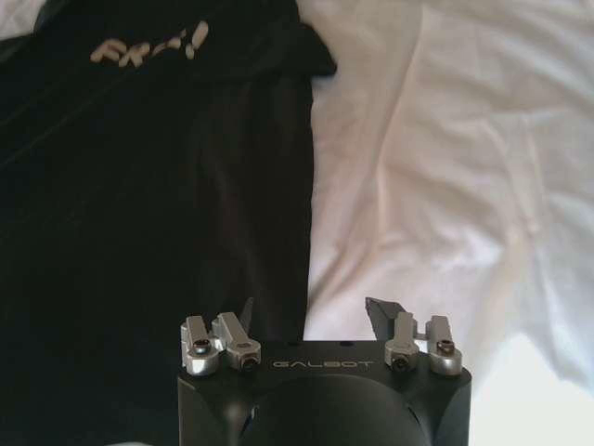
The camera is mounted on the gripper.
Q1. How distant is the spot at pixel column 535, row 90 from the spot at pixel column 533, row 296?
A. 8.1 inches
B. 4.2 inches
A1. A

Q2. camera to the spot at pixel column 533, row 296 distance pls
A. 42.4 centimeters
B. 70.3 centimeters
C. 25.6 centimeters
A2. C

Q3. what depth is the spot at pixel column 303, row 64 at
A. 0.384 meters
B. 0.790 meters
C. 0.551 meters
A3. A

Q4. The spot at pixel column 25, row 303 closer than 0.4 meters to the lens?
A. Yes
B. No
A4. A

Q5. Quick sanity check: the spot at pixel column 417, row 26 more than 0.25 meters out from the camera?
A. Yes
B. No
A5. A

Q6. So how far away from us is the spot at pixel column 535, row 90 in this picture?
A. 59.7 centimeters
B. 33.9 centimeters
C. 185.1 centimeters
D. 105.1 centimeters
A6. B

